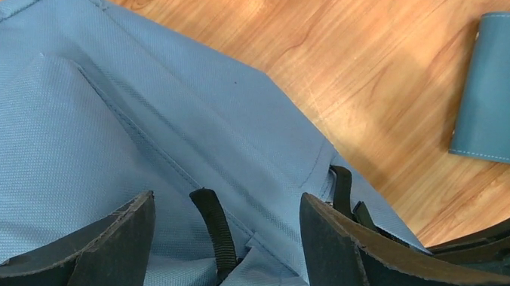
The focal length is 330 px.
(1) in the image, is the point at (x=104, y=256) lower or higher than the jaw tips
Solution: Lower
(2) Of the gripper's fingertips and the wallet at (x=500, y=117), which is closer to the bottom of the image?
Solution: The gripper's fingertips
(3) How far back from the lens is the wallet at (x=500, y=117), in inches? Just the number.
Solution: 9.3
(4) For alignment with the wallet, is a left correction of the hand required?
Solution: No
